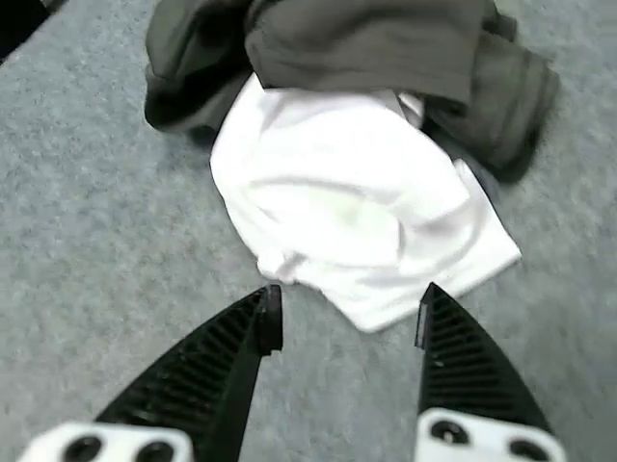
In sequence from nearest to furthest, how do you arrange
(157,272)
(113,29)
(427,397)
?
(427,397) < (157,272) < (113,29)

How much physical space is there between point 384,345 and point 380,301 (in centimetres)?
2.3

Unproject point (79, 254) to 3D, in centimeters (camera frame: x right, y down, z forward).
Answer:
(-13.5, 1.8, 27.3)

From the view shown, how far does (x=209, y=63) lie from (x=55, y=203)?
0.135 metres

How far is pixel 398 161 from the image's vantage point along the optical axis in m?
0.249

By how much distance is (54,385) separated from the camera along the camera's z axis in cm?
25.4

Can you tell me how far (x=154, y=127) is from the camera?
0.909 feet

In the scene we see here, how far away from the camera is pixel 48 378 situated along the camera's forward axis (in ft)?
0.839

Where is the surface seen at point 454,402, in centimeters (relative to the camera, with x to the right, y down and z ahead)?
(3.0, 3.4, 8.5)

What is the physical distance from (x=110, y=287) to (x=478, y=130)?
23.3 centimetres

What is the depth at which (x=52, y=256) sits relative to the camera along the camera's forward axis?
27.6 centimetres

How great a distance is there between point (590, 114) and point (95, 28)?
33.0 centimetres

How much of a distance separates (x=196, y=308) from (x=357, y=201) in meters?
0.112

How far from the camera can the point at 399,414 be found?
22.3 cm

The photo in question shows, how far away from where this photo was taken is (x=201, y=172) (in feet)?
0.905

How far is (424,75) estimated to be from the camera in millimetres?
239

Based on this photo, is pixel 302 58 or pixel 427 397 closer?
pixel 427 397

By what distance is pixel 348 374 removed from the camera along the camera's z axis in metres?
0.231

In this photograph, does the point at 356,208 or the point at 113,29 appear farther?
the point at 113,29

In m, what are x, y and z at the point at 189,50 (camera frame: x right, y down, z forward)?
(-0.062, -0.102, 0.256)

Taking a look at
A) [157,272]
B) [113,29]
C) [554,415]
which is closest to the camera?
[554,415]

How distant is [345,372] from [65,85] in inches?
10.66
